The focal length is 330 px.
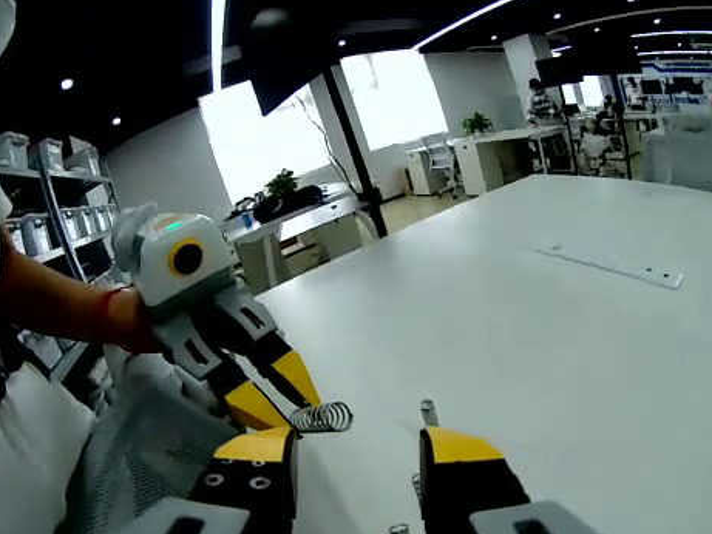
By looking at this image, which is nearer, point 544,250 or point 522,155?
point 544,250

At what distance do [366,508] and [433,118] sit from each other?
572.7 cm

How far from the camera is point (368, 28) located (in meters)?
3.765

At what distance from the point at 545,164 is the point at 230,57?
4.102m

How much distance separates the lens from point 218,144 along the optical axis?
4085mm

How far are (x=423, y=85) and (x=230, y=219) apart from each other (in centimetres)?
414.2

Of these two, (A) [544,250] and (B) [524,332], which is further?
(A) [544,250]

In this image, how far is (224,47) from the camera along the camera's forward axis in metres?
3.008

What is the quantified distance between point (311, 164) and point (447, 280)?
14.323 feet

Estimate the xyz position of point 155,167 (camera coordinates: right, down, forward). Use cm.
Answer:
(-283.1, -143.5, 385.0)

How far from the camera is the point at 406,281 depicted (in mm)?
621

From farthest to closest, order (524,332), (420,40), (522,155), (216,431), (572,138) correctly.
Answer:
(420,40) > (522,155) > (572,138) > (524,332) > (216,431)

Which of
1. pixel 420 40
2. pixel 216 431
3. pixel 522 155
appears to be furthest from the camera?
pixel 420 40

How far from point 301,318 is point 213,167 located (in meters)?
4.246

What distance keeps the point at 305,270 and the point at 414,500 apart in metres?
3.014

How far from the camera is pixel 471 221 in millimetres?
824

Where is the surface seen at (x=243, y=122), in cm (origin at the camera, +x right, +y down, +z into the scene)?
(-159.0, -205.3, 412.0)

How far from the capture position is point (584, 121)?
3.187 meters

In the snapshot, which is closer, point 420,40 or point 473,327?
point 473,327

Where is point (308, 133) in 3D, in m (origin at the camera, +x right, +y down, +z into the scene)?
(-0.697, -1.950, 4.459)

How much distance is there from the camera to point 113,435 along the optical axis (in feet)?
0.699

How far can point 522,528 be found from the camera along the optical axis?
0.046 metres

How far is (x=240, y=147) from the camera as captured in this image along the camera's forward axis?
419.5 cm
